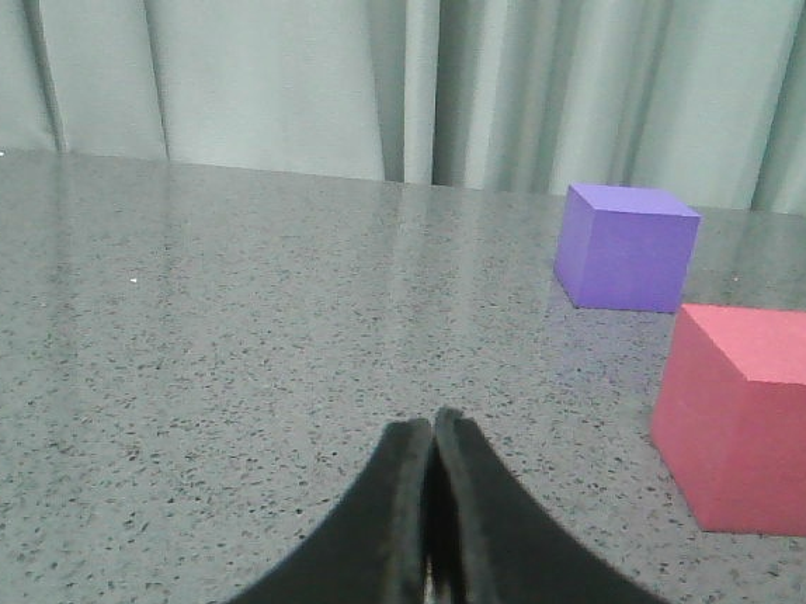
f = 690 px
(1) Assuming identical actual sizes, which would cover more pixels: the purple cube at 626,239 or the pink-red cube at 767,410?
[1] the pink-red cube [2] the purple cube
Solution: [1] the pink-red cube
(2) To push the pink-red cube at 767,410 off the nearer of the photo's left and right edges, which side of it do I poke, right or left?
[1] right [2] left
Solution: [2] left
(3) Cutting a taut straight cable from the camera to each object, which object, the pink-red cube at 767,410 or the purple cube at 626,239, gets the shorter cable?
[1] the purple cube [2] the pink-red cube
Solution: [2] the pink-red cube
